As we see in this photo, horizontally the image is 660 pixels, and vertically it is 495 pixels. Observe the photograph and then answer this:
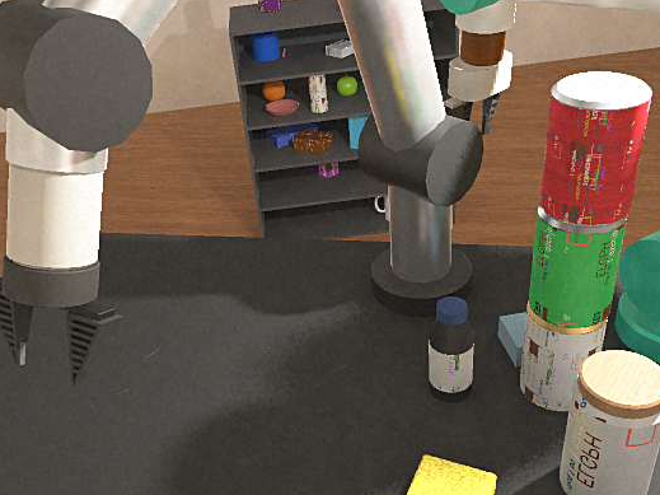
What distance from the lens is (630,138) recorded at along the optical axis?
1.830ft

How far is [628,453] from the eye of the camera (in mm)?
567

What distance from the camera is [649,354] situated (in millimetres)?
768

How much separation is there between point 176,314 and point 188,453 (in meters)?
0.243

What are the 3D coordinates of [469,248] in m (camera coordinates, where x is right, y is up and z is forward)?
(0.193, -0.002, 0.987)

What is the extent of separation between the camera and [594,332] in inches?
26.21

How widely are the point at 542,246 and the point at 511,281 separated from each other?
0.934 feet

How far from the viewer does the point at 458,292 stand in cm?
86.1

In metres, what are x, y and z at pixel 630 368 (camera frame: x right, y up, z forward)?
(0.243, -0.098, 0.578)

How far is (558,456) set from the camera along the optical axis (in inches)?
26.56

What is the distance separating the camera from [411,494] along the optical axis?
620 millimetres

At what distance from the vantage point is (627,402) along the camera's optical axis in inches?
21.54

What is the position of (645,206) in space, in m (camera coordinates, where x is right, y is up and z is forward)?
(1.104, 0.141, 2.526)

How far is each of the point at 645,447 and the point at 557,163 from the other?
237 millimetres

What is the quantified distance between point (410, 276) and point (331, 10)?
1.536m

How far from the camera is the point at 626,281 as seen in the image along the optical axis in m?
0.774
